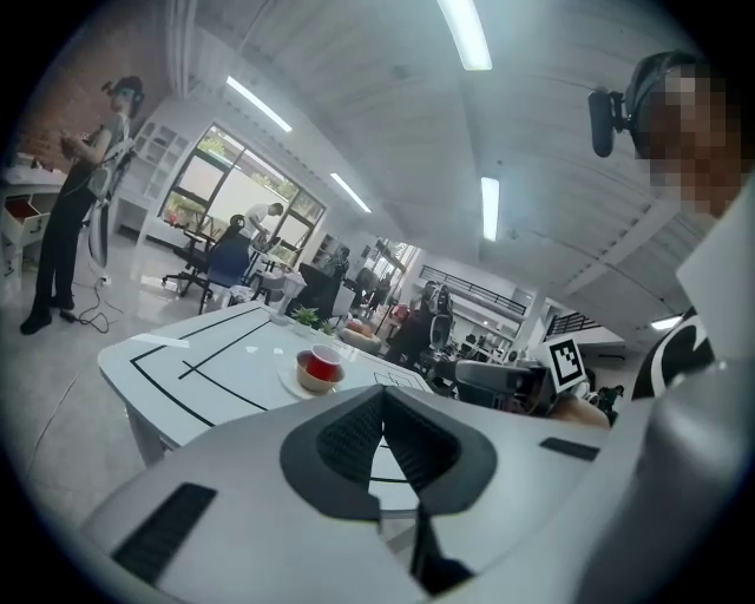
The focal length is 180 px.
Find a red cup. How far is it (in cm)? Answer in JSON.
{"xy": [323, 363], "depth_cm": 35.7}
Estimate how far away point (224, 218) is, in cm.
291.9
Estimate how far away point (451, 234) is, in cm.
338.5
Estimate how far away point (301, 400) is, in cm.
30.6
